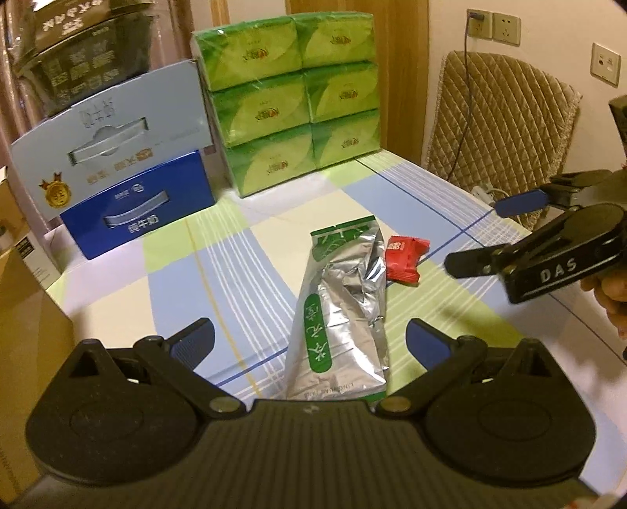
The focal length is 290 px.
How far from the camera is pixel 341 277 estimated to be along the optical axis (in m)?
0.25

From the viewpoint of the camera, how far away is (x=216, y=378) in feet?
0.74

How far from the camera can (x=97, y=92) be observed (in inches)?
9.82

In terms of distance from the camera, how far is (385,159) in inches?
19.02

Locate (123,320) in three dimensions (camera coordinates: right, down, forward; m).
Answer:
(-0.211, 0.079, 0.272)

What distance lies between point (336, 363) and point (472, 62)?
842 mm

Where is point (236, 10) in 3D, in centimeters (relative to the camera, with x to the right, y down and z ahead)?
(-21.9, -69.3, 61.2)

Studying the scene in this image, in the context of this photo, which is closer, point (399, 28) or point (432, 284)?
point (432, 284)

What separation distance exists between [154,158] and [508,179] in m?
0.82

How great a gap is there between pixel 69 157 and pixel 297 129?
0.33 m

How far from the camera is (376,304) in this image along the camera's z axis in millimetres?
251

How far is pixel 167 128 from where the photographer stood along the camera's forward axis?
320 mm

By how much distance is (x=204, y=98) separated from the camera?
12.96 inches

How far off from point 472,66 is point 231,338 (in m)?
0.86

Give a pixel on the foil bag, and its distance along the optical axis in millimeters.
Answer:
[342,309], 219 millimeters

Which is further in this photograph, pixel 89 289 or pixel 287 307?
pixel 89 289

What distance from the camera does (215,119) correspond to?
0.34m

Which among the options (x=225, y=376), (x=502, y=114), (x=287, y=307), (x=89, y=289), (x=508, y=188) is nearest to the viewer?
(x=225, y=376)
